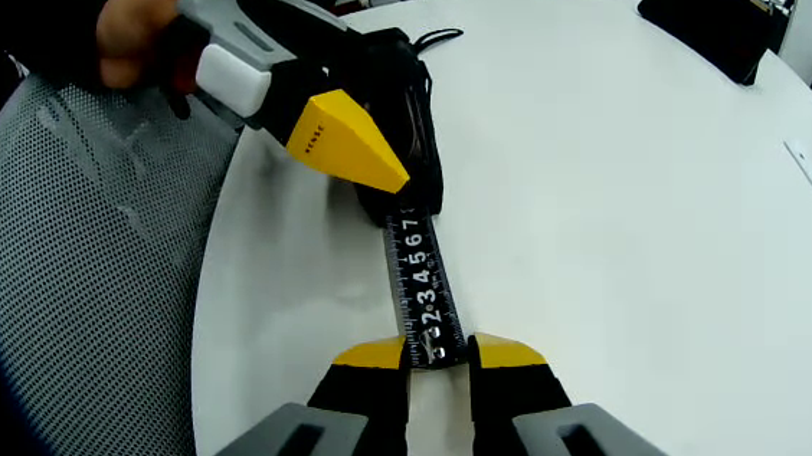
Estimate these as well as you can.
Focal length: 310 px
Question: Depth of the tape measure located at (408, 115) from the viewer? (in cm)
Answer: 13.2 cm

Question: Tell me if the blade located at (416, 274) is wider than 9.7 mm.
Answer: Yes

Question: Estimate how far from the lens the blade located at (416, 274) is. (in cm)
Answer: 12.9 cm

